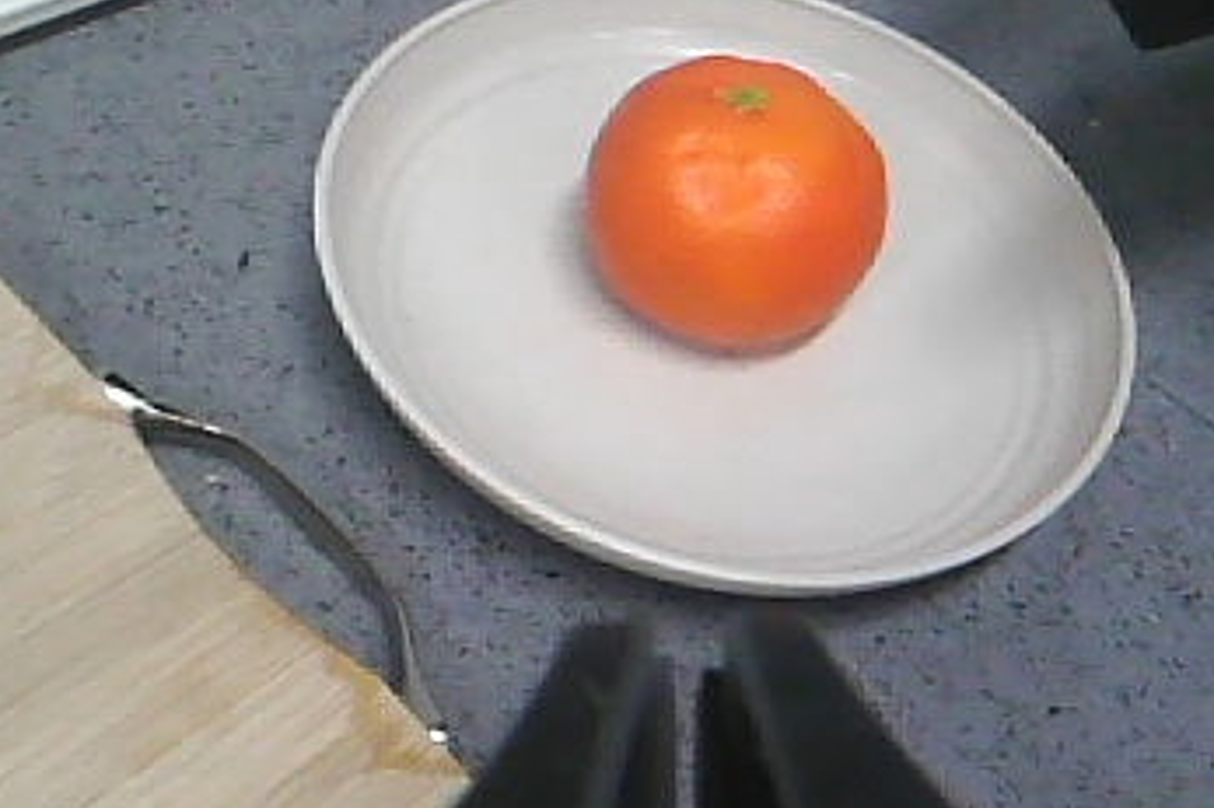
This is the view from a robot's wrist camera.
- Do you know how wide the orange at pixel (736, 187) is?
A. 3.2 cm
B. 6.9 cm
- B.
